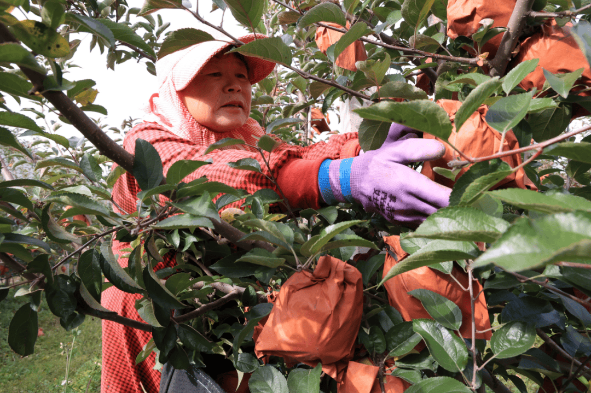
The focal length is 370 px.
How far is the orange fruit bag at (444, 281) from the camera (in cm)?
61.6
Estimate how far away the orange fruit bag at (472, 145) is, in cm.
64.0
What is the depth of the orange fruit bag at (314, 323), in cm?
57.4
